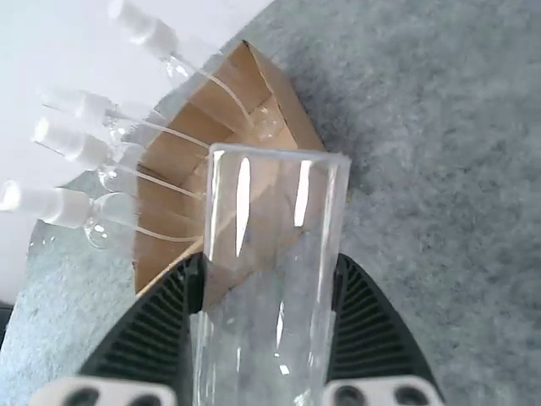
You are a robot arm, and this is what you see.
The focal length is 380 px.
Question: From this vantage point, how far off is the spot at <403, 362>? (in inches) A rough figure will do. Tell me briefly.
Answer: The range from the camera to the spot at <403, 362> is 3in.

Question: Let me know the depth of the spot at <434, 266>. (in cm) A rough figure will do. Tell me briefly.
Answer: From the viewpoint of this photo, the spot at <434, 266> is 18cm away.

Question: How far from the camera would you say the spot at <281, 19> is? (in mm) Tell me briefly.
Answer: The spot at <281, 19> has a depth from the camera of 358mm.

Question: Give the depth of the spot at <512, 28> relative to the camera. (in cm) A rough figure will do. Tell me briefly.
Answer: The distance from the camera to the spot at <512, 28> is 19cm.

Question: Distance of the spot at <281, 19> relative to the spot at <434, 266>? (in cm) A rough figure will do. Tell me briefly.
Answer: distance from the spot at <434, 266> to the spot at <281, 19> is roughly 28cm

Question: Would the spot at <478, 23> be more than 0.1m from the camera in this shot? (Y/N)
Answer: Y

